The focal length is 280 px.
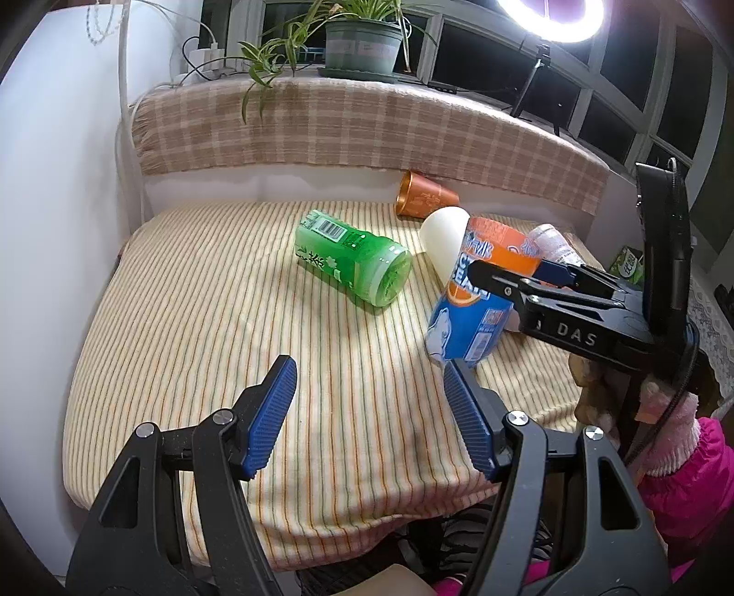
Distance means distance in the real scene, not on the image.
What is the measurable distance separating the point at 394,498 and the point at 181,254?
36.0cm

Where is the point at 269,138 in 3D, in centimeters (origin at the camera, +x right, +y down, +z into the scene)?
(-14.4, -22.4, 35.2)

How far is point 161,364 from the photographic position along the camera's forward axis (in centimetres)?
20.5

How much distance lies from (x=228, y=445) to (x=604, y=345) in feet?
0.510

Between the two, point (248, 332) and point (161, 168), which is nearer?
point (248, 332)

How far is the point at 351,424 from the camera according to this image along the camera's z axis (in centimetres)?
20.5

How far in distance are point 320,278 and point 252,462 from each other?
0.261 meters

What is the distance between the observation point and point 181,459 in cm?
5.8

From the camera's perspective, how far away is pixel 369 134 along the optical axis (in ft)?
1.220

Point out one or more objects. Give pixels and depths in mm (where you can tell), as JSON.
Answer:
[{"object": "green cup", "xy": [353, 261], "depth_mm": 266}, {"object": "plaid-covered ledge", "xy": [367, 128], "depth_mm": 364}, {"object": "white wall", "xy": [60, 206]}, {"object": "potted plant", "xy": [362, 41]}, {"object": "striped cloth", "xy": [206, 298], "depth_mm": 268}]

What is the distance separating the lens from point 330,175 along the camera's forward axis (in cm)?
41.6

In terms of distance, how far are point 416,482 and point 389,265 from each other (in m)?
0.186

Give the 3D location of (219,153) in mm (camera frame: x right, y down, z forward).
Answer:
(-225, -209, 349)

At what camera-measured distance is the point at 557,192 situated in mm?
466

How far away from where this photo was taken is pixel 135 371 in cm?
19.2

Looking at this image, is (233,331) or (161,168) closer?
(233,331)

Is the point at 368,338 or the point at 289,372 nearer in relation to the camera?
the point at 289,372

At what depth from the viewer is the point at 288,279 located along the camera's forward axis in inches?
12.12
